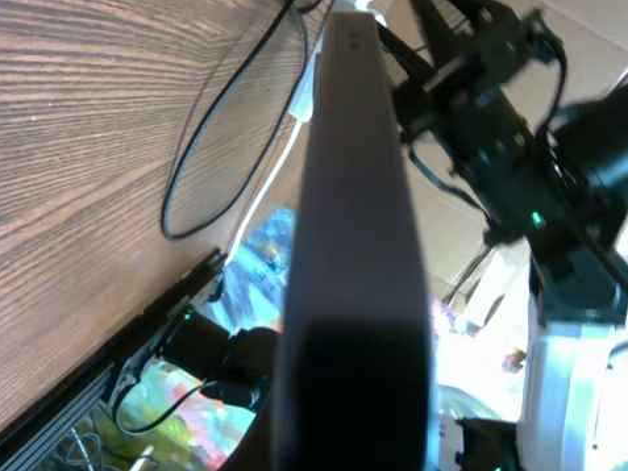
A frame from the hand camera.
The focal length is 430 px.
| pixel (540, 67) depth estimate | 79 cm |
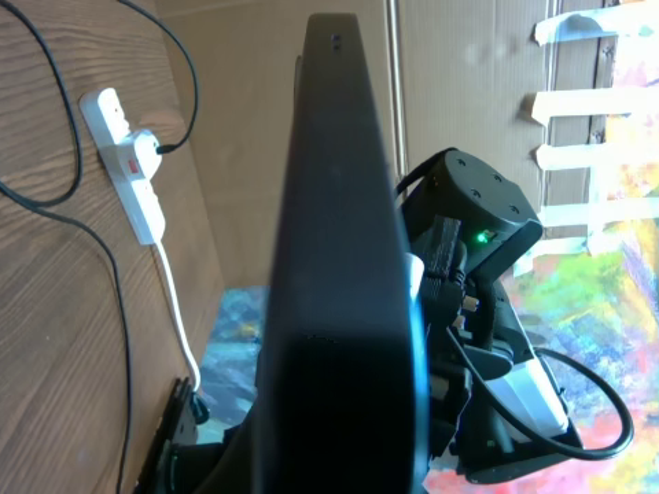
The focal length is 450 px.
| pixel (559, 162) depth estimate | 101 cm |
